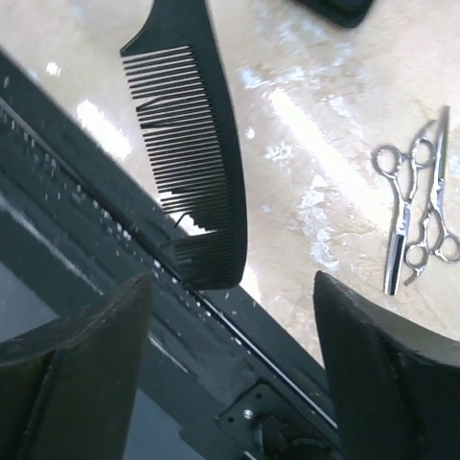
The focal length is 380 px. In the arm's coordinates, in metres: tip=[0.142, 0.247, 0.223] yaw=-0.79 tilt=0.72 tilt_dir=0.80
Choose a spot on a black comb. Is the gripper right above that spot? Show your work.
Black comb: pixel (172, 66)
Going straight down, the gripper lands at: (233, 263)
Error right in the picture ~ -0.020 m
Error up in the picture ~ 0.078 m
Picture right, in the arm's axes = (cos(yaw), sin(yaw)) = (cos(-0.79), sin(-0.79)) = (0.704, -0.710)
Picture up, in the arm's axes = (-sin(yaw), cos(yaw)) = (0.710, 0.704)
Move = error right * picture right + error up * picture up = -0.020 * (0.704, -0.710) + 0.078 * (0.710, 0.704) = (0.041, 0.069) m
Target = tip + move = (0.142, 0.247) + (0.041, 0.069) = (0.183, 0.316) m
Length of the move = sqrt(0.041**2 + 0.069**2) = 0.080 m
Lined up (within 0.02 m)? 0.080 >= 0.02, so no
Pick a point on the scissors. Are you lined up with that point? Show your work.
Scissors: pixel (434, 210)
Going straight down, the gripper lands at: (233, 263)
Error right in the picture ~ 0.187 m
Error up in the picture ~ 0.011 m
Picture right, in the arm's axes = (cos(yaw), sin(yaw)) = (cos(-0.79), sin(-0.79)) = (0.704, -0.710)
Picture up, in the arm's axes = (-sin(yaw), cos(yaw)) = (0.710, 0.704)
Move = error right * picture right + error up * picture up = 0.187 * (0.704, -0.710) + 0.011 * (0.710, 0.704) = (0.139, -0.125) m
Target = tip + move = (0.142, 0.247) + (0.139, -0.125) = (0.281, 0.122) m
Length of the move = sqrt(0.139**2 + (-0.125)**2) = 0.187 m
Lined up (within 0.02 m)? 0.187 >= 0.02, so no
